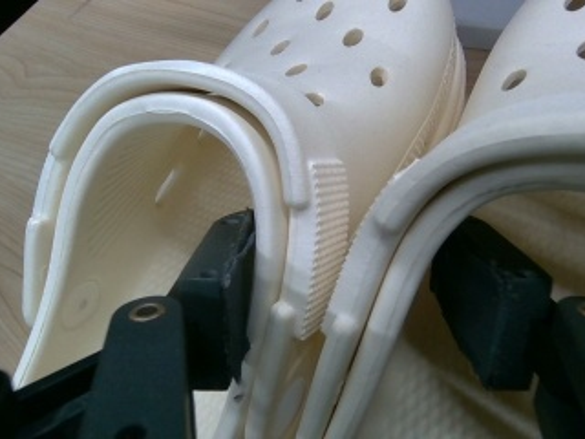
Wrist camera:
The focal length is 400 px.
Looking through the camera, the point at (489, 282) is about 7.1cm away.
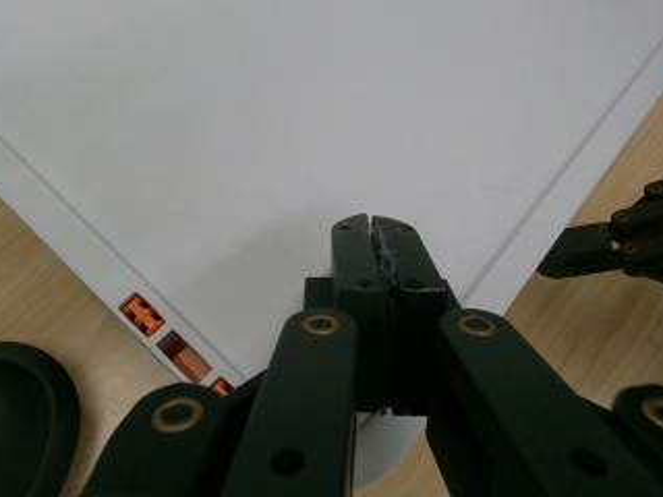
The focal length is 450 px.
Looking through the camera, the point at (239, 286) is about 10.5cm away.
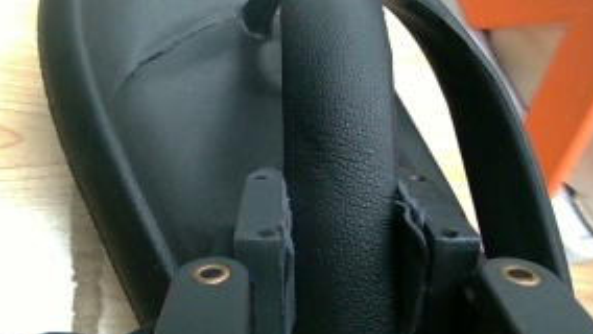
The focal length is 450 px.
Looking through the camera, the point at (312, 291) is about 8.6cm away.
